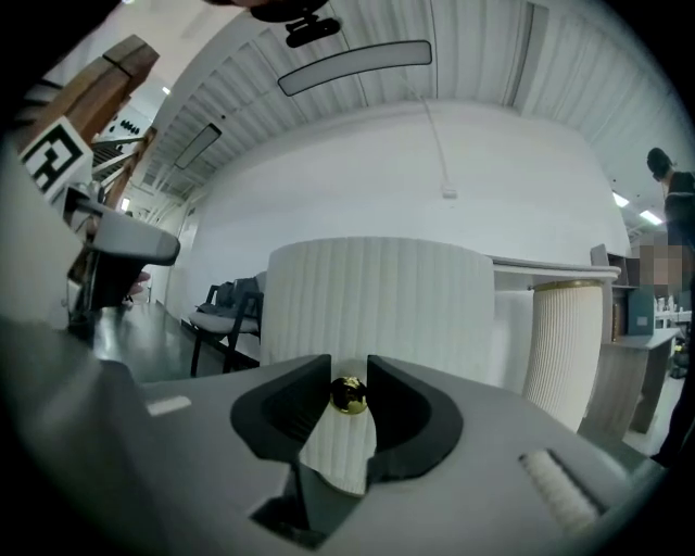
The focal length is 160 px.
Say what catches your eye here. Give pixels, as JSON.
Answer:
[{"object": "gold knob", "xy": [349, 394]}]

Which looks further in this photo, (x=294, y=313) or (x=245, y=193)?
(x=245, y=193)

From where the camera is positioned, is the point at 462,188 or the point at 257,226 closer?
the point at 462,188

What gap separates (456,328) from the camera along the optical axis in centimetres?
11.2

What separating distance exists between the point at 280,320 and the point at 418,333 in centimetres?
11.2

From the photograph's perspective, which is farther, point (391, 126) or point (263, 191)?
point (263, 191)

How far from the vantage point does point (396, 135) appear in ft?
3.328

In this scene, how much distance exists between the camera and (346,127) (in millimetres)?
1192

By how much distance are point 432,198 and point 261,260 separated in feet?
4.197

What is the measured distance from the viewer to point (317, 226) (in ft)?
3.524

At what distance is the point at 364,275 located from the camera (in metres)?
0.115

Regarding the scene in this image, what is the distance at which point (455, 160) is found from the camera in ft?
2.771

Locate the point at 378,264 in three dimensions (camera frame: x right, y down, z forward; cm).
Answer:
(2.0, -0.9, 11.4)

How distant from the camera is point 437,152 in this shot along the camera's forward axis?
89.3 centimetres

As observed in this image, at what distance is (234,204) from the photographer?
4.958 feet

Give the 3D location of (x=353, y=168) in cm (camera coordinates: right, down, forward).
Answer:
(2.3, -78.8, 107.2)

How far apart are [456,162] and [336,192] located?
85.0 centimetres

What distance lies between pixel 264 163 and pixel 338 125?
887mm
